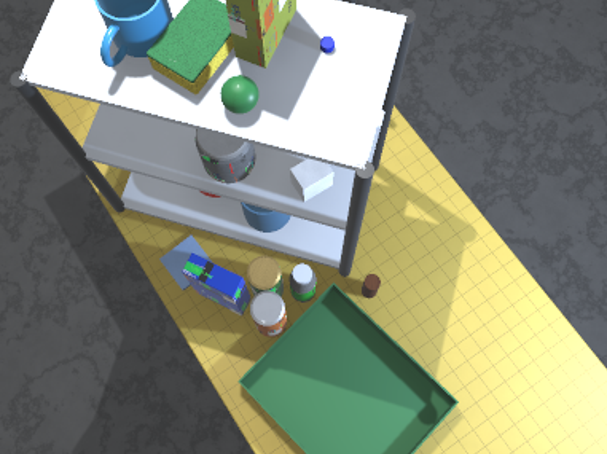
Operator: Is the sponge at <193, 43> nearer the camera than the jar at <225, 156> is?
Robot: yes
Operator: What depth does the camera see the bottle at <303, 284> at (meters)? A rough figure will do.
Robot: 1.2 m
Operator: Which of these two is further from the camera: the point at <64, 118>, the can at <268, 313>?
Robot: the point at <64, 118>
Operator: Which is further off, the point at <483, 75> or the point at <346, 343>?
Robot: the point at <483, 75>
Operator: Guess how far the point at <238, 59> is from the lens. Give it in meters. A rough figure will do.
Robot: 0.9 m
